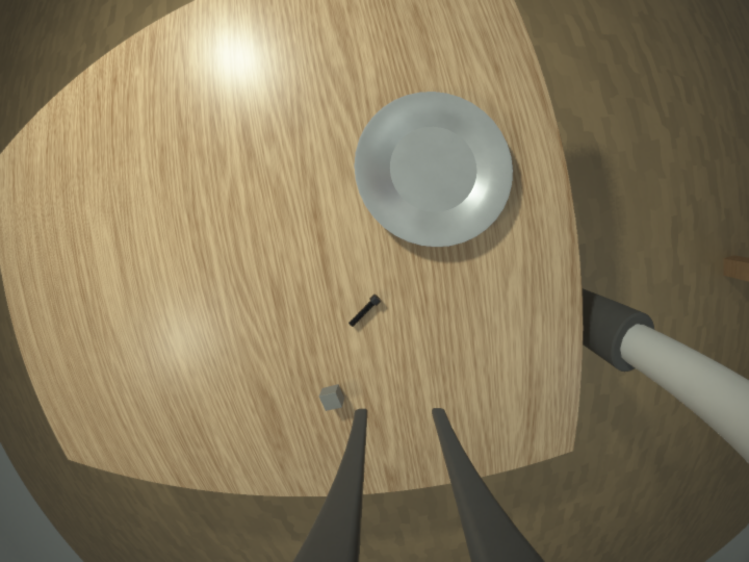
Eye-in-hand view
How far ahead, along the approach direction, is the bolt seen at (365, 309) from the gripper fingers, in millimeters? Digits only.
241
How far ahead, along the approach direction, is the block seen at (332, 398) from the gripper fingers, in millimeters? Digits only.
231
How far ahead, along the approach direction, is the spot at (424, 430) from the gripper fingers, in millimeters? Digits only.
251
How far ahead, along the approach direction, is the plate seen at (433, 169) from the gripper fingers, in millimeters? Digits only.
239
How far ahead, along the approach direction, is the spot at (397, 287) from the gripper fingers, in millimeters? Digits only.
248
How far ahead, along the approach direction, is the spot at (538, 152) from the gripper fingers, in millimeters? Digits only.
237
